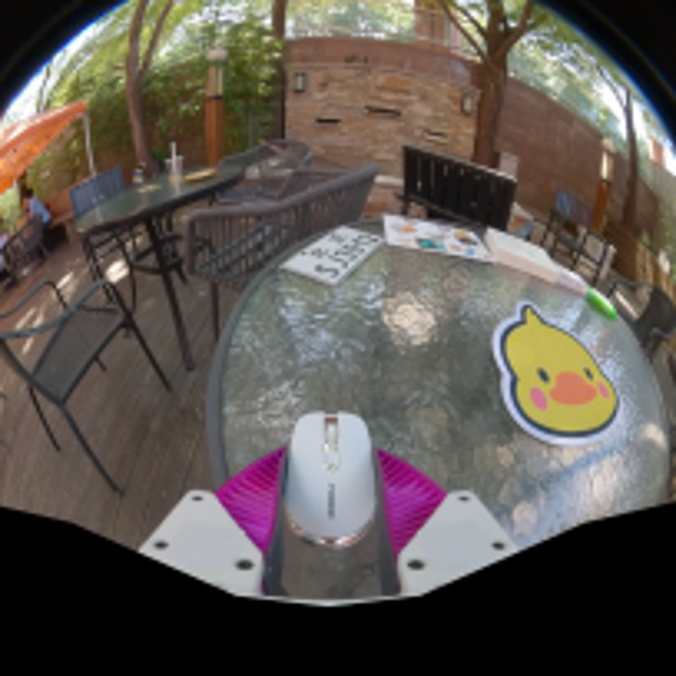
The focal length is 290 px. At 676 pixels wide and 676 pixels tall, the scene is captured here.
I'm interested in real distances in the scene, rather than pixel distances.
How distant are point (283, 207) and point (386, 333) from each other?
48.1cm

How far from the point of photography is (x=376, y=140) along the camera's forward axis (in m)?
3.24

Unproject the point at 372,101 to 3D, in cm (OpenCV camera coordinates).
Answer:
(49.1, -313.3, 282.1)

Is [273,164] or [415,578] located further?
[273,164]

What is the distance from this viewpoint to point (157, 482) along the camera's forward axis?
77.0 cm

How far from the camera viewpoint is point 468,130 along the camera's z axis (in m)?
2.91

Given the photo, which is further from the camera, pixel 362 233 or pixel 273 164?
pixel 273 164

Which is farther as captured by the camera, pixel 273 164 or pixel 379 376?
pixel 273 164

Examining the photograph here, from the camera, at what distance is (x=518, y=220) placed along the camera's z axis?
2066mm

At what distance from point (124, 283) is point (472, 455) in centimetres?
229.5

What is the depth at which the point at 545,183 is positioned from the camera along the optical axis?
3277 millimetres

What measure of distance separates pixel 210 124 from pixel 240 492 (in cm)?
360.8

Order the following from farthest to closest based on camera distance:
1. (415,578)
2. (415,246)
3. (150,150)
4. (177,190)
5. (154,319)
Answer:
1. (150,150)
2. (154,319)
3. (177,190)
4. (415,246)
5. (415,578)

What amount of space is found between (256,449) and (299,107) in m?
4.22

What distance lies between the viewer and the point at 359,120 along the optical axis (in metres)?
3.05

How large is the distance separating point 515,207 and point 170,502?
3.17 m

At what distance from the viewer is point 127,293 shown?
1590 mm

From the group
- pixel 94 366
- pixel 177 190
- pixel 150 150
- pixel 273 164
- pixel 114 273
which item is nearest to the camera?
pixel 177 190

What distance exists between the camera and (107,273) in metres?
1.79

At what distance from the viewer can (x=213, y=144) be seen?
2.51 metres

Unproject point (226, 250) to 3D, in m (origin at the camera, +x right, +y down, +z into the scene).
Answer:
(-0.409, -0.329, 0.988)

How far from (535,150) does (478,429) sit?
5068 millimetres

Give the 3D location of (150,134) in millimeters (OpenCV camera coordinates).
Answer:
(-2634, -2951, 2621)
